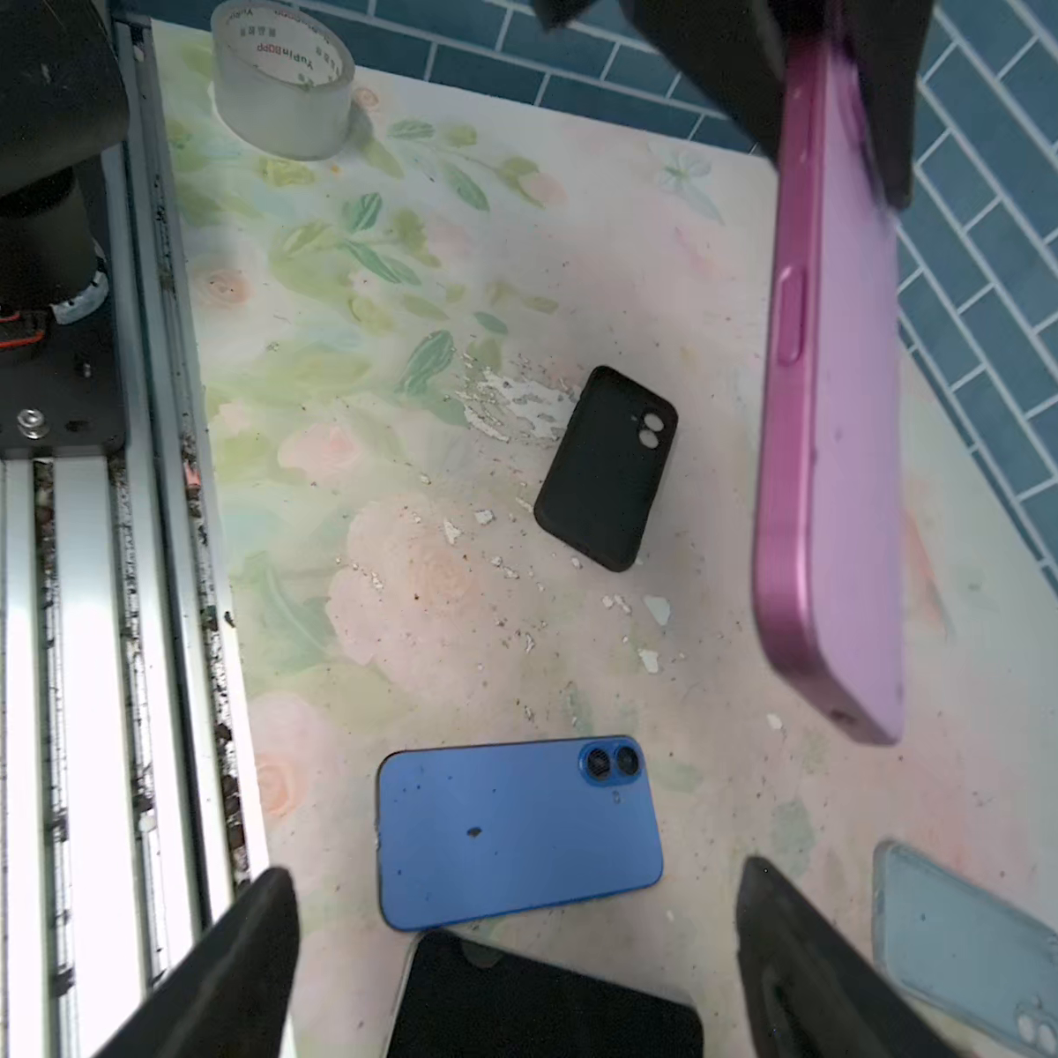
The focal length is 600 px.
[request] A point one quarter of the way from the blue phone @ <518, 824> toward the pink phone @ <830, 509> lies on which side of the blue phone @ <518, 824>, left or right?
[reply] right
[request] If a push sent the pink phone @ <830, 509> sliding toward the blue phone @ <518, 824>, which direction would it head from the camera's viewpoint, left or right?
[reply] left
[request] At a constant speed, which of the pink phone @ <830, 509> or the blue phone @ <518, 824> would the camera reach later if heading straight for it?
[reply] the blue phone
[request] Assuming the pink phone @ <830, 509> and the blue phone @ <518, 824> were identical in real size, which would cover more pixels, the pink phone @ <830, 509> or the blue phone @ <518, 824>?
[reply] the pink phone
